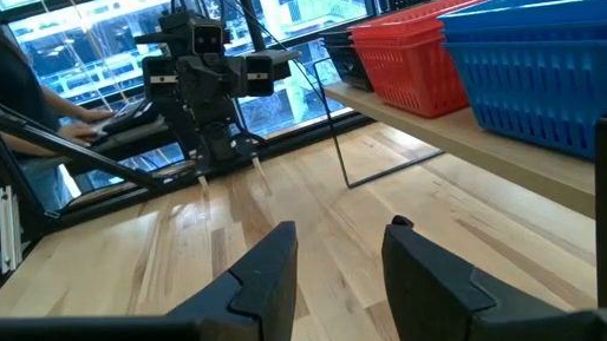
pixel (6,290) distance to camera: 0.529 meters.
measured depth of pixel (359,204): 0.493 meters.
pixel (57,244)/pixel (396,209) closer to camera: Pixel (396,209).
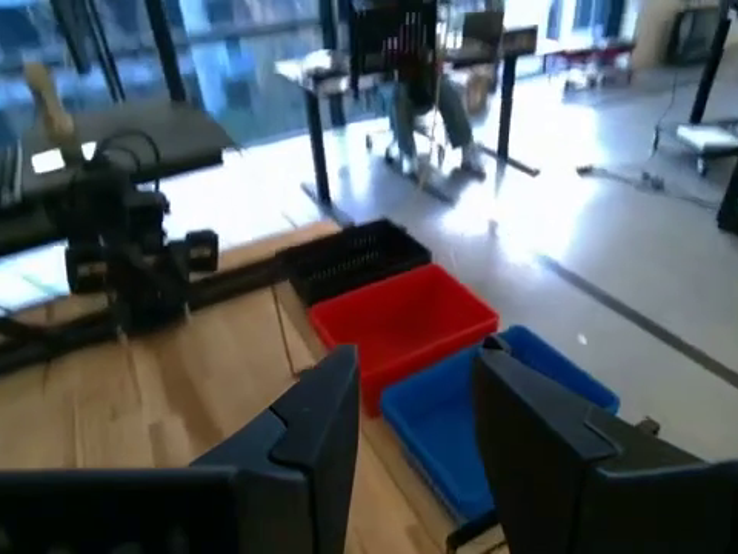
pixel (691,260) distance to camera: 2.267 meters.
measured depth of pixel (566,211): 2.654 meters.
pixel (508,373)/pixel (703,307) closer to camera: Pixel (508,373).
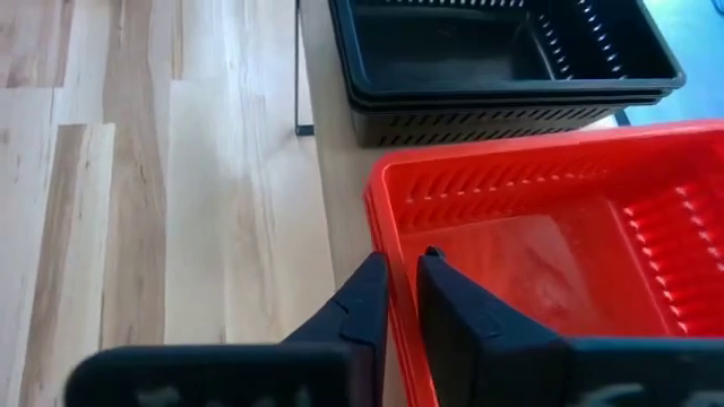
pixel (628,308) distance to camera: 0.177 meters.
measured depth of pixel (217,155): 0.332 meters.
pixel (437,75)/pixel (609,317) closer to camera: Pixel (609,317).
